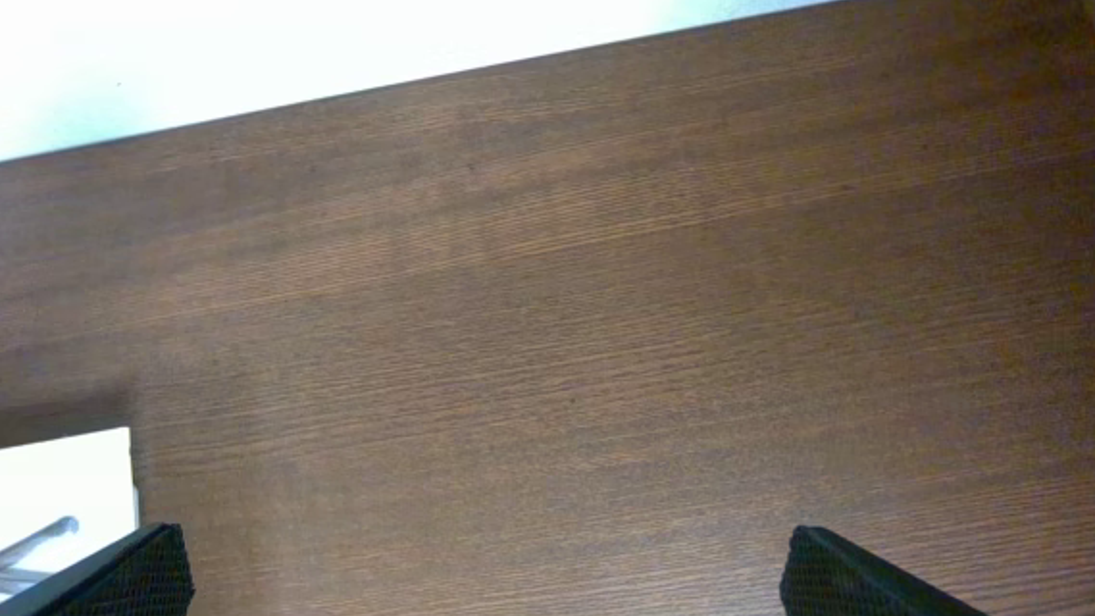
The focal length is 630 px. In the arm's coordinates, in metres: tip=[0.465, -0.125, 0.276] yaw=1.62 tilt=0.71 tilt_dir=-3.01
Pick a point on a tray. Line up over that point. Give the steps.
Tray: at (2, 493)
Where the gripper would land: (512, 517)
Offset right in the picture ≈ -0.319 m
Offset up in the picture ≈ 0.010 m
Picture right, in the arm's axes = (cos(yaw), sin(yaw)) = (cos(1.62), sin(1.62)) = (-0.049, 0.999)
Picture up, in the arm's axes = (-sin(yaw), cos(yaw)) = (-0.999, -0.049)
Move = offset right × picture right + offset up × picture up = -0.319 × (-0.049, 0.999) + 0.010 × (-0.999, -0.049) = (0.006, -0.319) m
Goal = tip + move = (0.465, -0.125) + (0.006, -0.319) = (0.471, -0.444) m
Length of the move = √(0.006² + (-0.319)²) = 0.319 m
Lined up to begin with (within 0.02 m)? 0.319 ≥ 0.02, so no
